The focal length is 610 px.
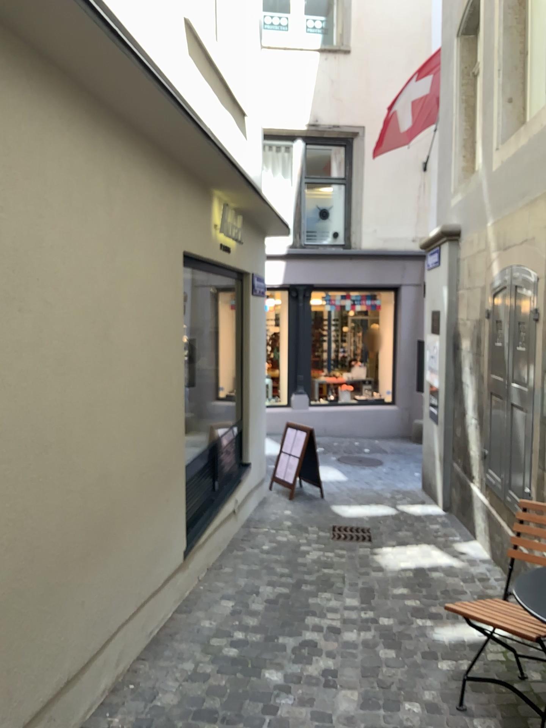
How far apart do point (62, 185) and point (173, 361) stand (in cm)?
137

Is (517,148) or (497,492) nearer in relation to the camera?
(517,148)

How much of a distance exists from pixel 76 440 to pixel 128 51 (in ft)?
4.66

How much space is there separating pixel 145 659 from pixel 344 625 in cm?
118

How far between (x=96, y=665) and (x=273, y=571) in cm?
199

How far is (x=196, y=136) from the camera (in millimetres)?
2973

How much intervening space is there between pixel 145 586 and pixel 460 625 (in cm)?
179

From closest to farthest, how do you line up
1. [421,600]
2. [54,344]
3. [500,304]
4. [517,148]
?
[54,344]
[421,600]
[517,148]
[500,304]

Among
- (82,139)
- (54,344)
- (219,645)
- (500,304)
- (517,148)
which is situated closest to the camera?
(54,344)

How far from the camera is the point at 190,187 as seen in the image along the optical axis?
3.90 meters

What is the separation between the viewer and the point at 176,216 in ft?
11.9

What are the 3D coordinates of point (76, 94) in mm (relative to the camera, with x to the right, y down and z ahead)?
(-757, -1028, 2350)

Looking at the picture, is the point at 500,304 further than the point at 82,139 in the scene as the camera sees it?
Yes

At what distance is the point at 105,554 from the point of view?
2697mm

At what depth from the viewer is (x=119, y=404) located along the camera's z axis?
284 centimetres

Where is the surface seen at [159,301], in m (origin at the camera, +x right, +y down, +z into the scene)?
(-0.62, -0.33, 3.31)

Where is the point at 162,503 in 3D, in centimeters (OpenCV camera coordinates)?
(-64, 81, 350)

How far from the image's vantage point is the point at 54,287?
2.20 m

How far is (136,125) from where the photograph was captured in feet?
9.22

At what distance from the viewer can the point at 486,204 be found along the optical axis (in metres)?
4.82

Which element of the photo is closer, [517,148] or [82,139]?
[82,139]

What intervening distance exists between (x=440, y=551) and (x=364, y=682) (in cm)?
219

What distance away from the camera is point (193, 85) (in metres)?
4.02
